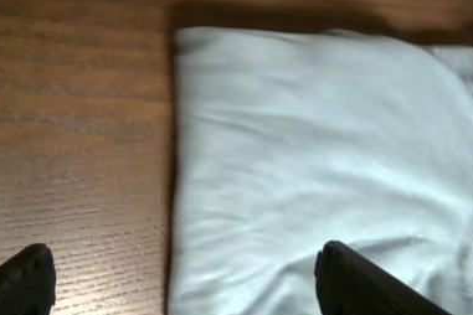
Q1. Is the cloth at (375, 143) less than 340 millimeters away from the gripper tips or not? Write 1 for yes and 0 for no.
A1. 1

